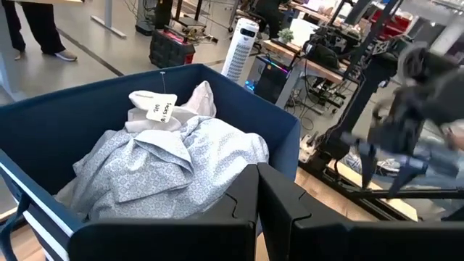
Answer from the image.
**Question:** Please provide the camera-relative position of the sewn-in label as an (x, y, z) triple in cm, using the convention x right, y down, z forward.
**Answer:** -11.5, -5.2, 38.4

